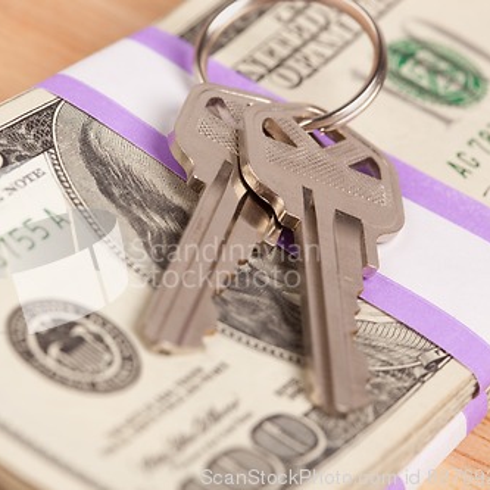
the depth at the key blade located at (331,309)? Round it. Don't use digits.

twenty-two centimetres

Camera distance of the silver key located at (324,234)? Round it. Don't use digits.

twenty-three centimetres

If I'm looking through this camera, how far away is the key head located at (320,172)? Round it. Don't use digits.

twenty-four centimetres

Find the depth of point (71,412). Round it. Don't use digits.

twenty-one centimetres

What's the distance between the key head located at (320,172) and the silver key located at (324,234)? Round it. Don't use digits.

one centimetre

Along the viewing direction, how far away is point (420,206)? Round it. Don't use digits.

twenty-five centimetres

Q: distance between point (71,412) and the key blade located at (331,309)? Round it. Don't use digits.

four centimetres

